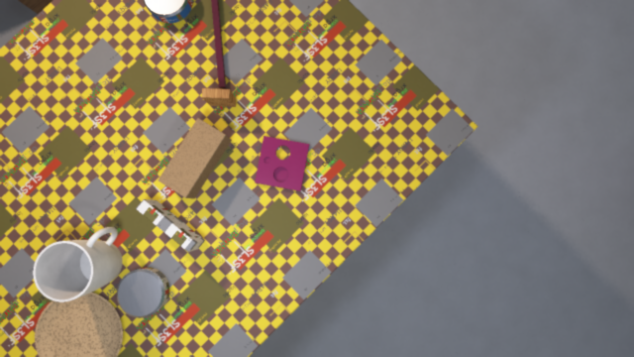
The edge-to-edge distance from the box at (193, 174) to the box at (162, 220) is 3.9 cm.
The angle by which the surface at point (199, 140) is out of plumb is 90°.
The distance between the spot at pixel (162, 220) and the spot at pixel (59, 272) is 19.5 cm.
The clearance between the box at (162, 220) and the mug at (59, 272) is 5.1 cm.
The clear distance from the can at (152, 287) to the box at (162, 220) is 7.3 cm.
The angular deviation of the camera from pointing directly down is 4°.
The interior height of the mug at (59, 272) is 11.9 cm.
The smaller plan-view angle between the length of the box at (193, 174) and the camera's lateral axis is 58°.
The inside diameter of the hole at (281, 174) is 2.9 cm.
